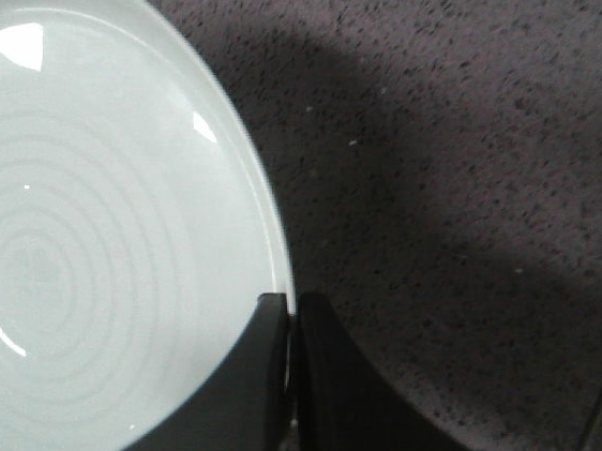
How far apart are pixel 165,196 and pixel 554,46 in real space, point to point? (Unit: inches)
5.7 inches
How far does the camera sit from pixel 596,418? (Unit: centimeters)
17.7 centimeters
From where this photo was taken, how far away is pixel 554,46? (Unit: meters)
0.186 meters
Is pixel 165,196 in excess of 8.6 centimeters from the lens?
Yes
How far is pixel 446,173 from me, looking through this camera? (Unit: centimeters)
19.8 centimeters
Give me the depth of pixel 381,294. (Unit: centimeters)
20.5 centimeters
